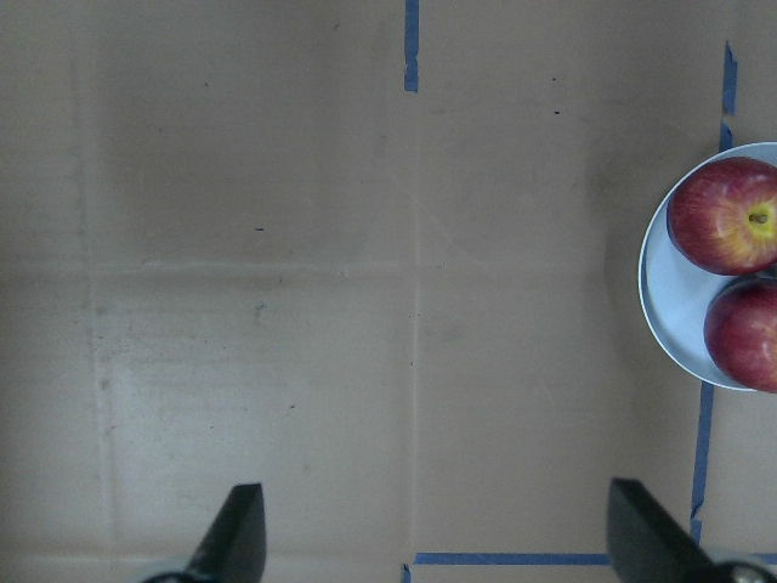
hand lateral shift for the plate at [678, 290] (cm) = right 20
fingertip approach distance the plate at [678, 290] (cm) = 27
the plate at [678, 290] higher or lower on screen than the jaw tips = higher
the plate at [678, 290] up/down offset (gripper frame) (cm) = up 3
